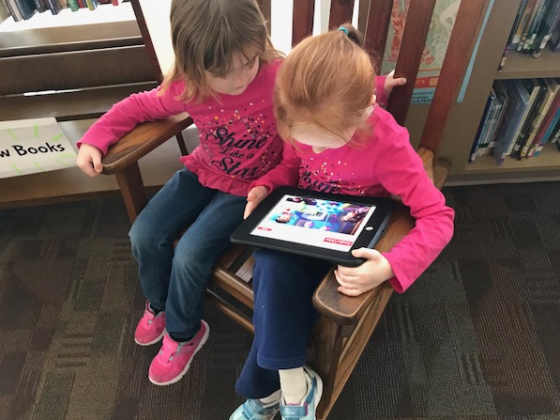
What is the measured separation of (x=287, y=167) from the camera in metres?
0.90

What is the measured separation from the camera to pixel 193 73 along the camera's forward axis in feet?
2.49

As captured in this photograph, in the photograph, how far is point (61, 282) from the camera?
52.8 inches

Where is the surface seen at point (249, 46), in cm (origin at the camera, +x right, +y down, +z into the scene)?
(-5, -27, 73)

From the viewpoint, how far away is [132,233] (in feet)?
3.12

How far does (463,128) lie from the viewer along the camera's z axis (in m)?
1.25

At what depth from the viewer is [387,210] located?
2.35 ft

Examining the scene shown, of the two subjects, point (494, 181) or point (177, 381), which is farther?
point (494, 181)

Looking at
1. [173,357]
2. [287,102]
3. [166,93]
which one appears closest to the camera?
[287,102]

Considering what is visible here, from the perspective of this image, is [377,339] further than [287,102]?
Yes

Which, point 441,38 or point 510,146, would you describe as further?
point 510,146

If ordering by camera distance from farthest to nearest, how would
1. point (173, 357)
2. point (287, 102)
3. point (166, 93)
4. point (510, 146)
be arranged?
1. point (510, 146)
2. point (173, 357)
3. point (166, 93)
4. point (287, 102)

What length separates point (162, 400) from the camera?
1086 millimetres

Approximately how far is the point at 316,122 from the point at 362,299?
260mm

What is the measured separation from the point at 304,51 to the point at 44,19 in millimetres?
994

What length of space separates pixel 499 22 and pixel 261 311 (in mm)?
874

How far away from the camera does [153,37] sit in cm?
118

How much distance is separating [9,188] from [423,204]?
1322mm

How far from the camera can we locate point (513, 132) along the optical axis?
1.31 m

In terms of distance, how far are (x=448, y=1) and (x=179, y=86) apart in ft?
2.09

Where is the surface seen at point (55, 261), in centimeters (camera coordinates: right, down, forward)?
(-72, 16, 140)

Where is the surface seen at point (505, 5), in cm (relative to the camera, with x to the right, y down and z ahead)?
(52, -47, 98)

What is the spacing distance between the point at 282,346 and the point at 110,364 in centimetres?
65
